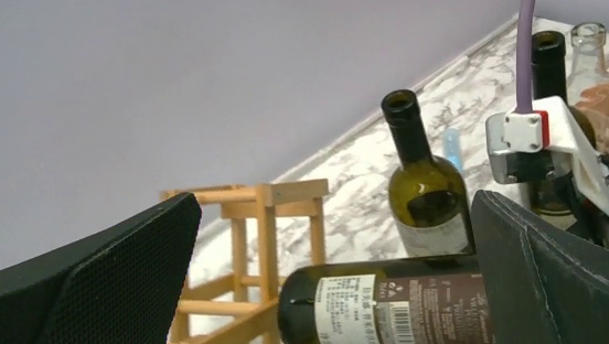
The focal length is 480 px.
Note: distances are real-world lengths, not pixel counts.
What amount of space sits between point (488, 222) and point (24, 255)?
0.731 meters

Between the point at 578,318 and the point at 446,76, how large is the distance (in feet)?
2.800

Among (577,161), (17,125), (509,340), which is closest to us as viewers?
(509,340)

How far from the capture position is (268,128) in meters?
0.799

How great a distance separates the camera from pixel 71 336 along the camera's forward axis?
89 mm

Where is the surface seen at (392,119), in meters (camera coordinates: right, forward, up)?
(0.070, 0.371, 0.041)

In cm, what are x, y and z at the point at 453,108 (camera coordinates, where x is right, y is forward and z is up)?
(26.0, 80.2, 11.0)

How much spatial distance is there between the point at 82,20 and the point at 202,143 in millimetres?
238

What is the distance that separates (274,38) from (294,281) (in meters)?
0.460

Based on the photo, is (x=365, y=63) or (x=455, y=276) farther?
(x=365, y=63)

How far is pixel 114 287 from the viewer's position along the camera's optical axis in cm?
10.3

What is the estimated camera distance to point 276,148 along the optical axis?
2.697 ft

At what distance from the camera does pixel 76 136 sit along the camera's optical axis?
2.194 ft

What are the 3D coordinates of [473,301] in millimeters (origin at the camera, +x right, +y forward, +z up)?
(110, 304, -84)

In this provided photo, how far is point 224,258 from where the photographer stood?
2.473 feet

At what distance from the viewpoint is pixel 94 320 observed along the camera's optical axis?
3.80 inches

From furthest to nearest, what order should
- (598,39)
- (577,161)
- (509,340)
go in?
(598,39) → (577,161) → (509,340)

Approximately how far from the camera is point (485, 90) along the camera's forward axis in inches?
31.56

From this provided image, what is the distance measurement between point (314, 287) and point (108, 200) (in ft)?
1.534

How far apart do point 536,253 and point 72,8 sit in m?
0.639

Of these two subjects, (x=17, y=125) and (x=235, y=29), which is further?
(x=235, y=29)

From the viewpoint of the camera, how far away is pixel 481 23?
91.6cm
